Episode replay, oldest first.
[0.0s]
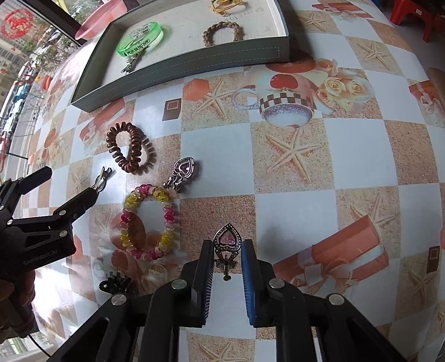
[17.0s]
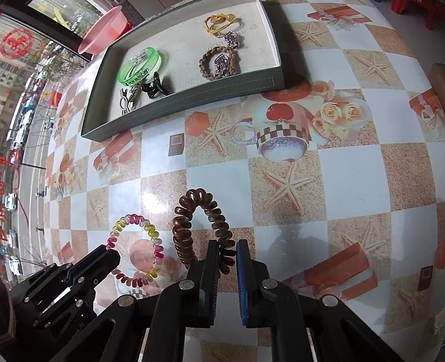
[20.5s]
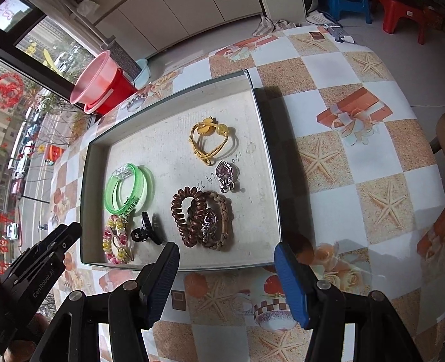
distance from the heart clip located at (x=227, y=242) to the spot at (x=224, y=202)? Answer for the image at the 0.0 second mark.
about 45mm

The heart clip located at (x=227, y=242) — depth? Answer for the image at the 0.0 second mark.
about 123mm

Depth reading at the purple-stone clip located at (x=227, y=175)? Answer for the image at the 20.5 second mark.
about 209mm

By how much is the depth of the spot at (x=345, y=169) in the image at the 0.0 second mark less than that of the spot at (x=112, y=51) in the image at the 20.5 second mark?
893mm

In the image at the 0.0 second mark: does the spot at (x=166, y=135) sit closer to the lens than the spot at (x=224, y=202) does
no

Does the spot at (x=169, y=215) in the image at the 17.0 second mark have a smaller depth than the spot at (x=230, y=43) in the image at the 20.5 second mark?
yes

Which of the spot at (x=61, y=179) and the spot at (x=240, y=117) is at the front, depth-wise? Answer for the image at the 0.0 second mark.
the spot at (x=240, y=117)

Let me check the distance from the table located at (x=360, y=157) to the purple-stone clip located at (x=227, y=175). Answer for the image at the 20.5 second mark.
about 146mm

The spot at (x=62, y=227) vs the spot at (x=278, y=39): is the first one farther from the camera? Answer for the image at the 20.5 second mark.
no

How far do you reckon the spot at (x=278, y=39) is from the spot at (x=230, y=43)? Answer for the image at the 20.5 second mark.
about 1135mm

